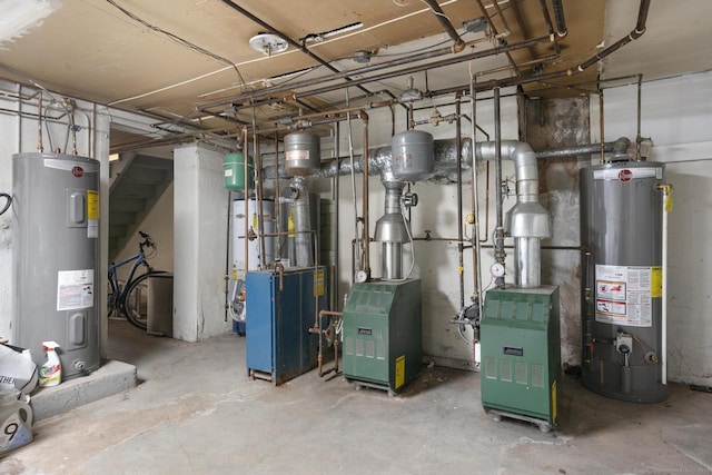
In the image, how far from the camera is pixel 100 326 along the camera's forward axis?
327cm

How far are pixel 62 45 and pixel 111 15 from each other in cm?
62

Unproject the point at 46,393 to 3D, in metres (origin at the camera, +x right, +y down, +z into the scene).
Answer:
(-2.05, 1.03, 2.63)

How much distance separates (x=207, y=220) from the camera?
459 cm

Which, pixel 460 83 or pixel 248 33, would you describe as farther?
pixel 460 83

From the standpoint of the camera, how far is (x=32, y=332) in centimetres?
274

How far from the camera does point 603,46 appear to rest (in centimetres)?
271

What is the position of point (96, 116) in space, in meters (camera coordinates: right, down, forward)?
(-2.37, -1.11, 3.64)

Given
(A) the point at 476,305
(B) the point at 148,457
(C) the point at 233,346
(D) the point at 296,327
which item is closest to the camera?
(B) the point at 148,457

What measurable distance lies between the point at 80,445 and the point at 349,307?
6.00 ft

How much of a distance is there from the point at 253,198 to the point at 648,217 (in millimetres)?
3606

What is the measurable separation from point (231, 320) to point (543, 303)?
12.0 ft

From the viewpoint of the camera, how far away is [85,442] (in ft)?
7.63

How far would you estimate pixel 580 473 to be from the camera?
1991 mm

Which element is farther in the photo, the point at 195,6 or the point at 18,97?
the point at 18,97

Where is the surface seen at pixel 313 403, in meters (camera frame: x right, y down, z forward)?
(-0.31, 1.18, 2.84)

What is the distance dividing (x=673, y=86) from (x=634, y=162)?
3.32 ft

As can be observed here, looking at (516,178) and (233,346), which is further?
(233,346)

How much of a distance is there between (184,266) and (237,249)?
62 centimetres

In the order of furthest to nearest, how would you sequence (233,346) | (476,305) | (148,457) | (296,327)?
1. (233,346)
2. (296,327)
3. (476,305)
4. (148,457)

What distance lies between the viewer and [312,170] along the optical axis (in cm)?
350

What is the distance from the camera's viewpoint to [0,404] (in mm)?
2256

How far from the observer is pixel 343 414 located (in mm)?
2666
